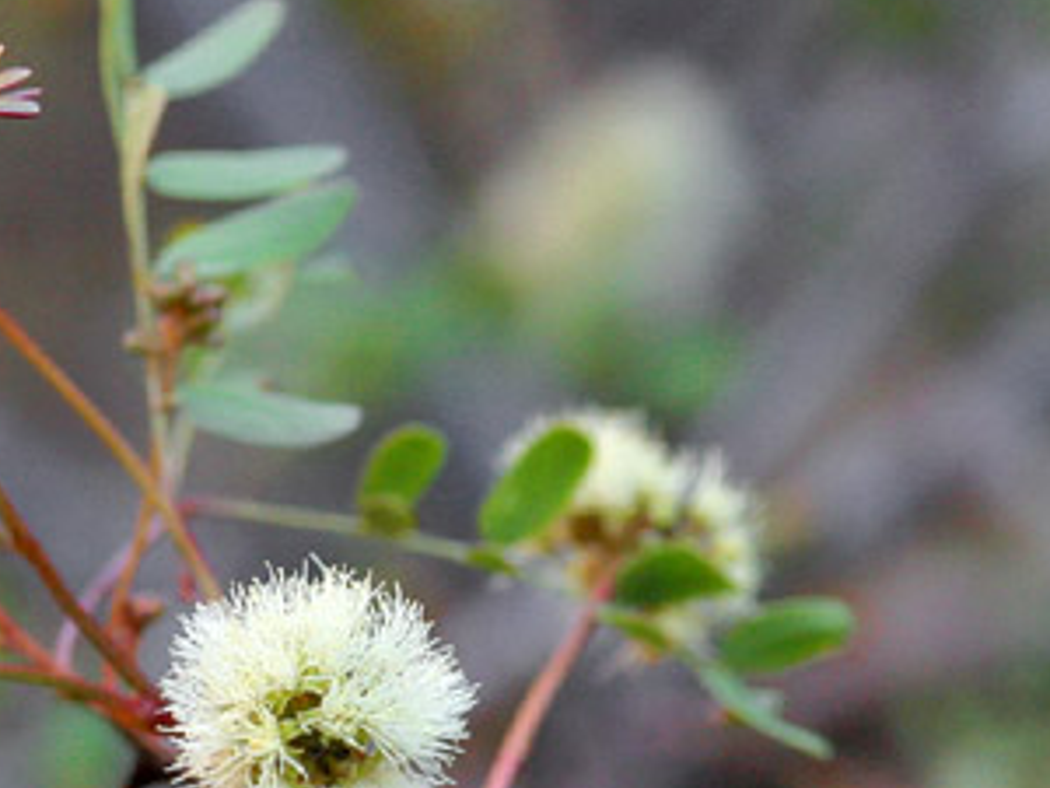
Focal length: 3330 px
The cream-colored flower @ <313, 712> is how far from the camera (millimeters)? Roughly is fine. 154 millimetres
